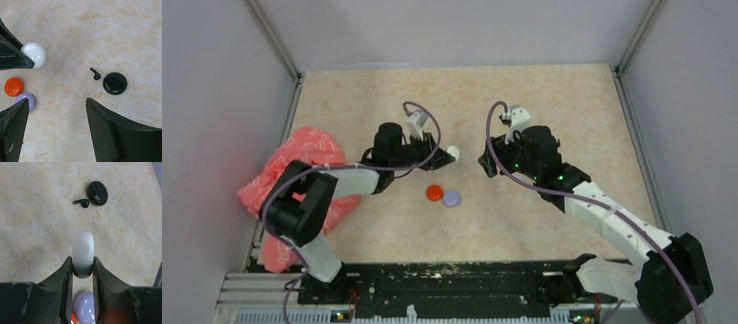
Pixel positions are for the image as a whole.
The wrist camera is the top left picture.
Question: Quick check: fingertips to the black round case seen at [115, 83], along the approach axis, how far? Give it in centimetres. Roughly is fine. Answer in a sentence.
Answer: The approach-axis offset between the TCP and the black round case seen at [115, 83] is 9 cm.

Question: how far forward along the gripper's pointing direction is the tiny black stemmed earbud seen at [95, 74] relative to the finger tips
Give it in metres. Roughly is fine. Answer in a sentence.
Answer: Ignoring sideways offset, the tiny black stemmed earbud seen at [95, 74] is ahead of the fingertips along the approach axis by 0.12 m.

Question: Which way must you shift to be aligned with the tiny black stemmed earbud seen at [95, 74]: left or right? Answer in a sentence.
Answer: The side of the gripper that the tiny black stemmed earbud seen at [95, 74] is on is the right.

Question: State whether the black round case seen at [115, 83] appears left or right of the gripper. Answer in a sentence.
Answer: With respect to the fingers, the black round case seen at [115, 83] is located on the right.

